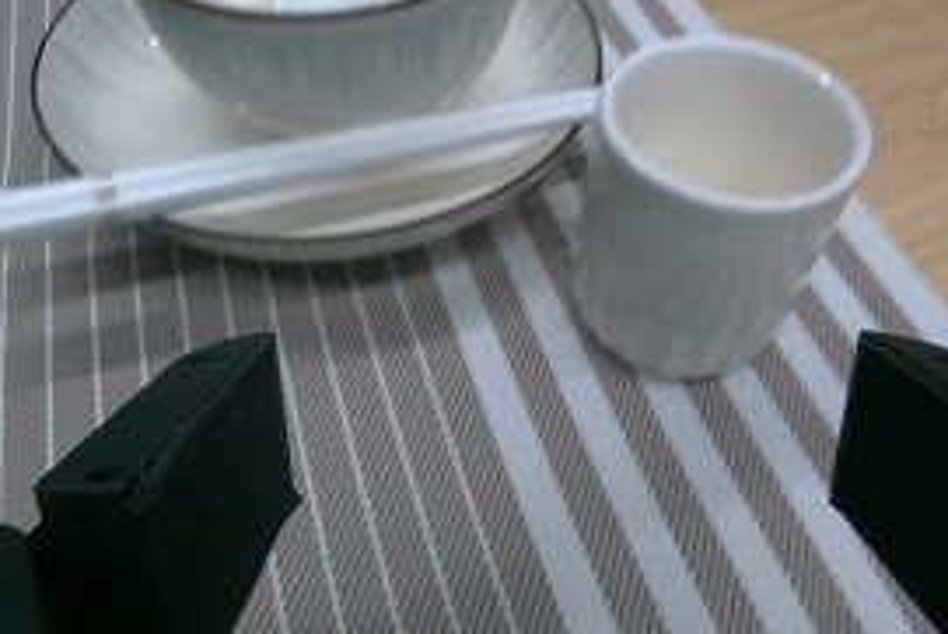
(1) Tell me if the small white ceramic cup @ (732, 131) would slide into a 100 mm opening without touching the sides. Answer yes or no.
Solution: Yes.
(2) length the small white ceramic cup @ (732, 131) please
Solution: Best guess, 89 mm.
(3) If I'm looking through this camera, how far away is the brown-and-white striped placemat @ (571, 590)?
Solution: 187 mm from the camera.
(4) Let me know the depth of the small white ceramic cup @ (732, 131).
Solution: Its depth is about 211 mm.
